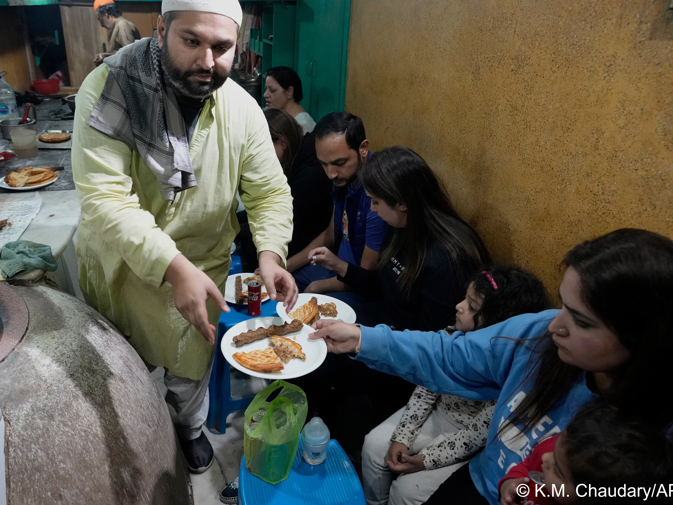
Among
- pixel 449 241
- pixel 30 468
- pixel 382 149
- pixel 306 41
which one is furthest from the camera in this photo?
pixel 306 41

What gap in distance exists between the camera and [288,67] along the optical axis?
186 inches

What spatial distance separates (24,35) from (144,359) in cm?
697

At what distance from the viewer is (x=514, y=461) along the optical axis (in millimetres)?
1389

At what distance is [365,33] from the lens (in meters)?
3.86

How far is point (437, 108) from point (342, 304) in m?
1.26

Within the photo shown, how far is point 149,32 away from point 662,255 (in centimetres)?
907

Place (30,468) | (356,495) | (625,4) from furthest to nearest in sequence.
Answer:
(356,495) → (625,4) → (30,468)

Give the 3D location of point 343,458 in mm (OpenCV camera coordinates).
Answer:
(28, 814, 1863)

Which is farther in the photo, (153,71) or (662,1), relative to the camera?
(153,71)

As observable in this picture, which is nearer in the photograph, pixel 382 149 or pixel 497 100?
pixel 497 100

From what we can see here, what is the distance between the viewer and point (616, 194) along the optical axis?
1482mm

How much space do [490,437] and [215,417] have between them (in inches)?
63.8

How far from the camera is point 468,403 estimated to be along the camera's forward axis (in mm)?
1828

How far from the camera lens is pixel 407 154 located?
2.22 meters

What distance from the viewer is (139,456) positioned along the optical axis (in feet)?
5.12

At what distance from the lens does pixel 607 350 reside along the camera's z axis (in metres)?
1.11

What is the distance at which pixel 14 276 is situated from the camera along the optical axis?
1885 mm

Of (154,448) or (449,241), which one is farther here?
(449,241)

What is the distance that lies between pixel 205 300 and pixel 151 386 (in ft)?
1.89

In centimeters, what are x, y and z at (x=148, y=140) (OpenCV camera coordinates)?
(-63, -38, 162)

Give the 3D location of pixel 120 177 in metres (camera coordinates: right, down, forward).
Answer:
(-0.70, -0.24, 1.57)

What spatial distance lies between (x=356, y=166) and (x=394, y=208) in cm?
70
